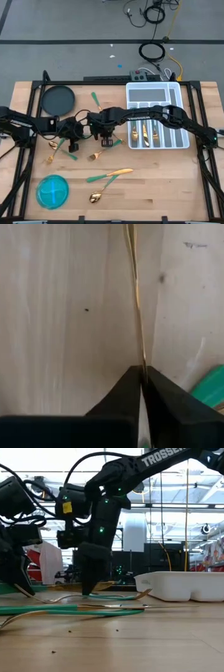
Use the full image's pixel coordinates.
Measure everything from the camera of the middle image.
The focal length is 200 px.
| the point at <127, 310>–the thin gold strip @ <137, 299> distance | 8 mm |
| the point at <178, 260> distance from lens | 99 mm |
| the point at <127, 310> depth from viewpoint | 102 mm |
| the point at <0, 403> distance from lens | 108 mm |
